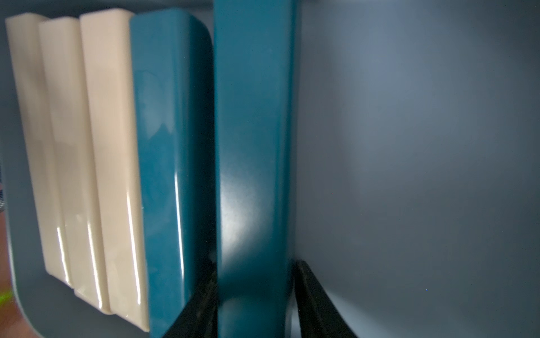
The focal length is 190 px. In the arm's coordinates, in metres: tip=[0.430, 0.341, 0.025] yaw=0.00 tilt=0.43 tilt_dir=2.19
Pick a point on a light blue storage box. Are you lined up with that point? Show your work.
Light blue storage box: pixel (409, 146)
Going straight down, the gripper lands at: (265, 275)
Offset right in the picture ≈ 0.060 m
Offset up in the picture ≈ 0.061 m
Picture right, in the arm's axes = (cos(yaw), sin(yaw)) = (cos(0.00), sin(0.00)) = (1.000, 0.000)
Picture up, in the arm's axes = (-sin(yaw), cos(yaw)) = (0.000, 1.000)
Move = offset right × picture right + offset up × picture up = 0.060 × (1.000, 0.000) + 0.061 × (0.000, 1.000) = (0.060, 0.061) m
Goal = tip + move = (0.430, 0.341) + (0.060, 0.061) = (0.490, 0.402) m
Distance to move = √(0.060² + 0.061²) = 0.086 m
Lined up (within 0.02 m)? 0.086 ≥ 0.02, so no
